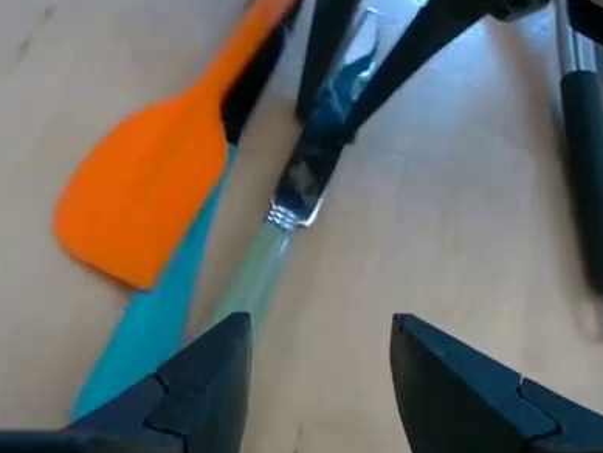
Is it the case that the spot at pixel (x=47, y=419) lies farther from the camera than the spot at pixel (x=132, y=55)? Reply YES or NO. NO
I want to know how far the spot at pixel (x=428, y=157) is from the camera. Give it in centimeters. 21.3
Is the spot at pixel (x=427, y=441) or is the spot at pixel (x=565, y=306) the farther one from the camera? spot at pixel (x=565, y=306)
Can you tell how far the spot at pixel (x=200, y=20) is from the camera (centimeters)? 19.2
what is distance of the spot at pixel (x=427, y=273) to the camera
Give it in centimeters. 18.9
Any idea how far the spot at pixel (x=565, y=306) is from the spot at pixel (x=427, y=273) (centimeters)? 6.8
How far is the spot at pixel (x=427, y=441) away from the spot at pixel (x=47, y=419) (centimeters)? 9.3
